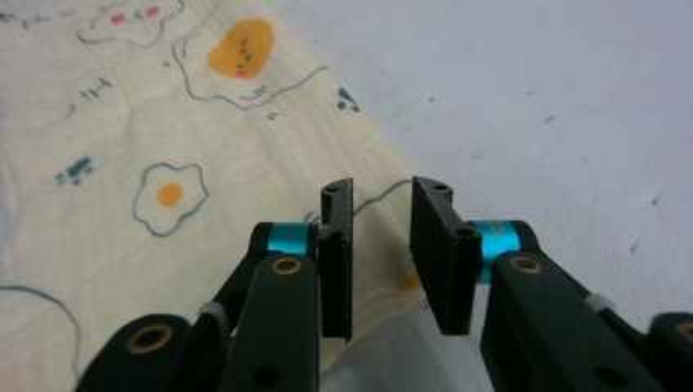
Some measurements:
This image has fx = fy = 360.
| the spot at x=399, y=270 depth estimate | 95 mm. |
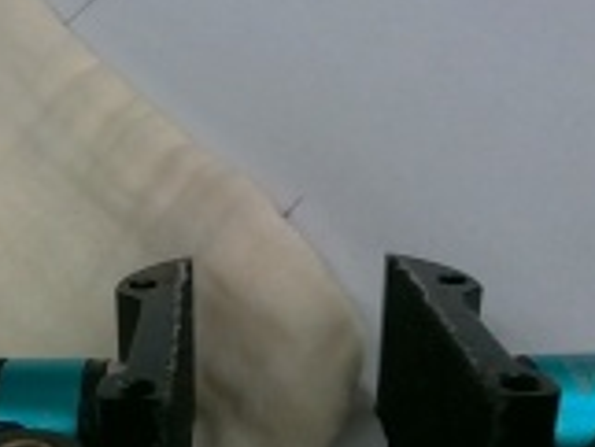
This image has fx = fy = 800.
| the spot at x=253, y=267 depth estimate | 116 mm. |
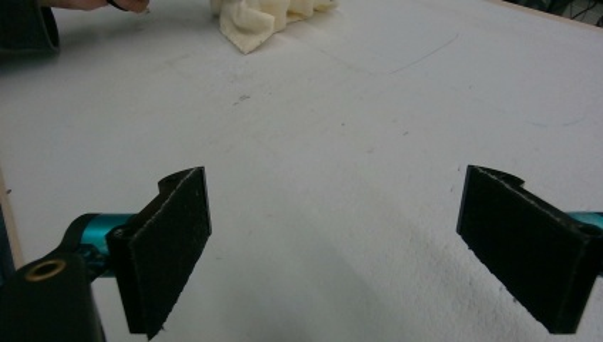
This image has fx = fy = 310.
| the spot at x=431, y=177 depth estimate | 189 mm. |
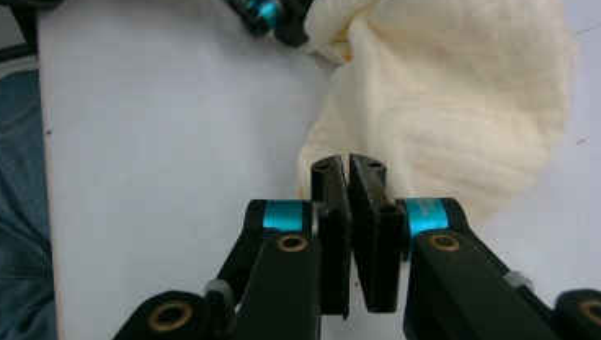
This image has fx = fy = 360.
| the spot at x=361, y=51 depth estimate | 159 mm. |
